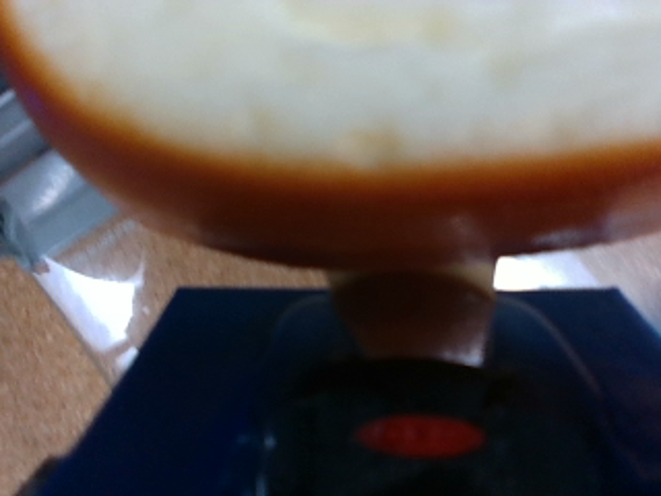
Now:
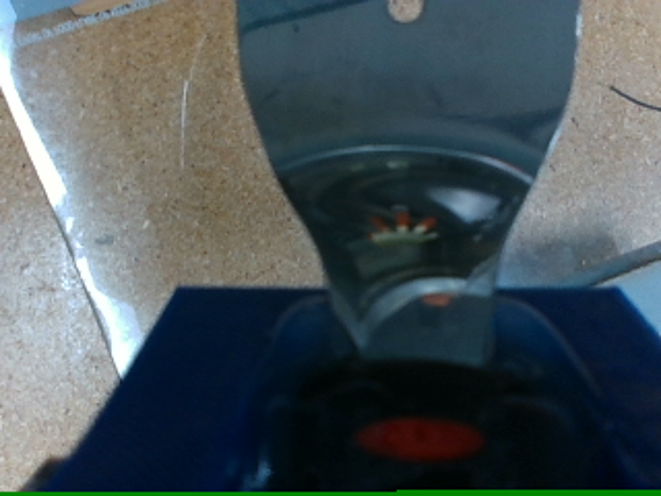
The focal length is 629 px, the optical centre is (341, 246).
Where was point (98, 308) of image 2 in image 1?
out of view
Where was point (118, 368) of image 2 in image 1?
out of view
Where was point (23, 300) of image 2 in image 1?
out of view
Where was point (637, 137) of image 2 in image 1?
out of view
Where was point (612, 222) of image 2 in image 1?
out of view
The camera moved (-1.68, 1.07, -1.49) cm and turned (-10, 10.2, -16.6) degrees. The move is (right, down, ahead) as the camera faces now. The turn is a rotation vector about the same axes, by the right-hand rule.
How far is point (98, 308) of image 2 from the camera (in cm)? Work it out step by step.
Same point in image 1: out of view, so can't triangulate
Depth by eye ~ 24.4 cm
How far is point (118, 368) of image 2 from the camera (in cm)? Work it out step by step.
Same point in image 1: out of view, so can't triangulate
Depth by eye ~ 24.5 cm
